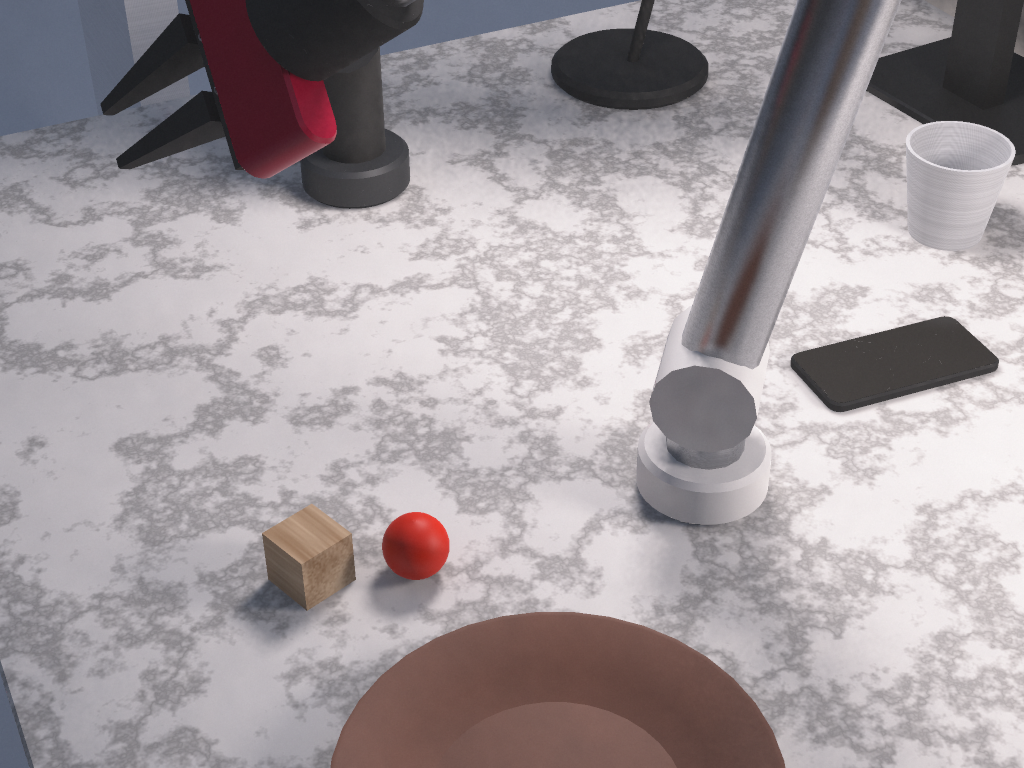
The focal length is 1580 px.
Operator: Let me know the depth of point 814,326.
Robot: Depth: 120.4cm.
Operator: Let me know the depth of the ball at 415,545.
Robot: Depth: 95.9cm.
Operator: Let me know the depth of the cup at 949,193.
Robot: Depth: 124.8cm.
Operator: Let me know the depth of the block at 309,556.
Robot: Depth: 94.7cm.
Operator: Let me know the depth of the phone at 893,363.
Robot: Depth: 115.1cm.
